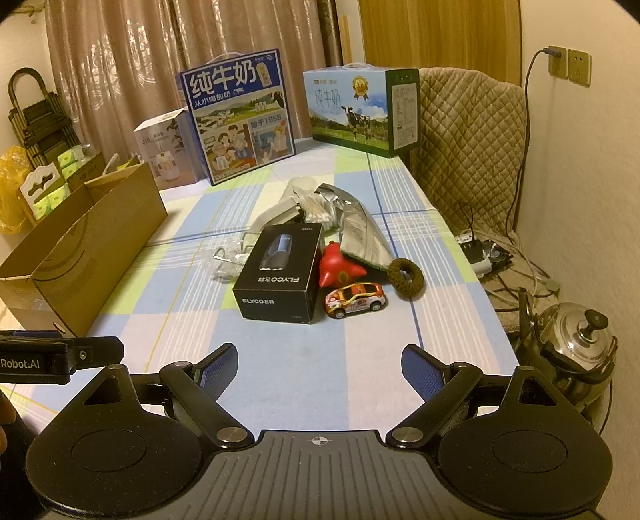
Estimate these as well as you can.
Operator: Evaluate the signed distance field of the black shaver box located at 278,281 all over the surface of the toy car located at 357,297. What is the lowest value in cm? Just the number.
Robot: 0.9
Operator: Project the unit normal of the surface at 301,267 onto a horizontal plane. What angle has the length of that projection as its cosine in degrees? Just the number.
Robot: 88
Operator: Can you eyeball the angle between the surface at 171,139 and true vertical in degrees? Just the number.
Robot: 1
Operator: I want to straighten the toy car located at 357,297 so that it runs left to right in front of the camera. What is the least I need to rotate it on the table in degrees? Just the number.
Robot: 7
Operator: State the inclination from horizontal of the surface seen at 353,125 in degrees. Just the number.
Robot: 90
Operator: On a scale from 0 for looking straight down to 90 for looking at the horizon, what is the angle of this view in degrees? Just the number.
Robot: 51
